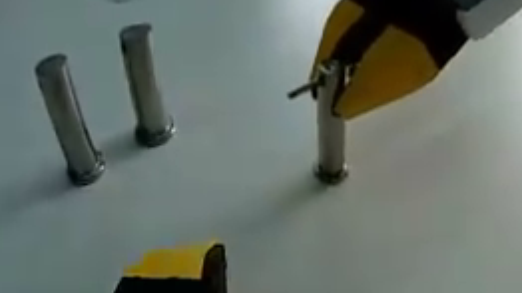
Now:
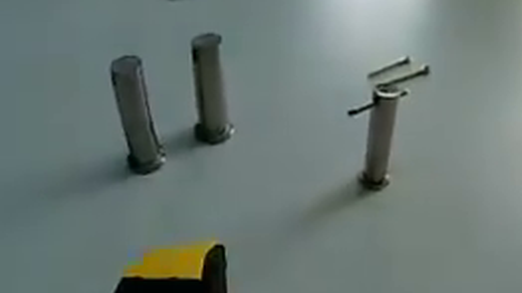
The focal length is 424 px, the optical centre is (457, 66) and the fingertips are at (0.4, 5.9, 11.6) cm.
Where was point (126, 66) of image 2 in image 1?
[53, 67]
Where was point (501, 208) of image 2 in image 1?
[472, 190]
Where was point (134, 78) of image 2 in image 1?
[61, 78]
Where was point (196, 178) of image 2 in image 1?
[140, 184]
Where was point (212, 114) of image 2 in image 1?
[149, 113]
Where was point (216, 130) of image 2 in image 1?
[155, 131]
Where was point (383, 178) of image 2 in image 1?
[341, 169]
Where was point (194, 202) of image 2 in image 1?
[141, 208]
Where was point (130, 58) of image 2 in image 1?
[56, 58]
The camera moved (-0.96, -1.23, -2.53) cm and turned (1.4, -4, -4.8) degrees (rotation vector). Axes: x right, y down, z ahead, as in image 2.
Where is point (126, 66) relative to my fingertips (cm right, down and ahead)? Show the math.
Match in image 1: (53, 67)
Lens distortion: too large to triangulate
Depth by eye ≈ 16.4 cm
Right of the camera ≈ -16.6 cm
Down from the camera ≈ 0.0 cm
Offset = (right, down, depth) − fingertips = (-16.6, 0.0, 16.4) − (0.4, 5.9, 11.6) = (-17.0, -5.9, 4.8) cm
Between the fingers? no
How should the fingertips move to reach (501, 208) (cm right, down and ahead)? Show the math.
Match in image 1: (472, 190)
Lens distortion: too large to triangulate
Depth by eye ≈ 24.0 cm
Right of the camera ≈ 2.6 cm
Down from the camera ≈ 8.4 cm
Offset = (right, down, depth) − fingertips = (2.6, 8.4, 24.0) − (0.4, 5.9, 11.6) = (2.2, 2.5, 12.4) cm
Between the fingers? no
